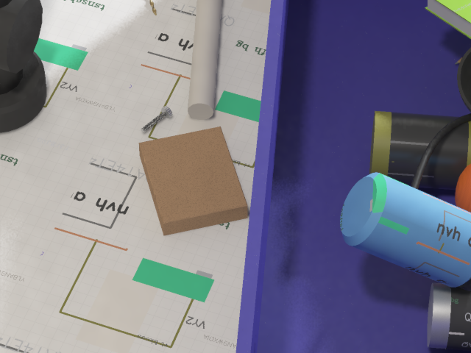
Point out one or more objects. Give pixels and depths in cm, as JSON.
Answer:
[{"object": "bolt", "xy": [164, 113], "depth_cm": 167.1}]

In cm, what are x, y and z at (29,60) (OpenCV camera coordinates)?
(-19.8, -11.1, 167.5)

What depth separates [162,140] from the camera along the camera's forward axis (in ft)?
5.36

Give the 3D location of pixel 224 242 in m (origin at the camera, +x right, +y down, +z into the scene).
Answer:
(-0.010, 0.060, 1.588)

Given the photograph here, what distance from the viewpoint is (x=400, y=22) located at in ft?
5.75

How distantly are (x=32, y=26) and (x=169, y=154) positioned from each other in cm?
17.4

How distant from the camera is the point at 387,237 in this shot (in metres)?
1.42

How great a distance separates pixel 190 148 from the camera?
162.8 centimetres

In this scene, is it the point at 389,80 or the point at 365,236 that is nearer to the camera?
the point at 365,236

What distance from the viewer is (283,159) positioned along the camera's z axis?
1645 mm

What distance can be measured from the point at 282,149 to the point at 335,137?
53 millimetres

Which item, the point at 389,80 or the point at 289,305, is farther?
the point at 389,80

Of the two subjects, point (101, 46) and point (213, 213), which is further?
point (101, 46)

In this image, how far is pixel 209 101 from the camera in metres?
1.66

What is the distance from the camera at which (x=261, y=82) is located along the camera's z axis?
170.7cm

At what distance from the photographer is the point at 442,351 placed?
1.52m

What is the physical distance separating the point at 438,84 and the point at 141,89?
291 millimetres

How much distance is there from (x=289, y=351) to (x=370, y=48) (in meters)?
0.36
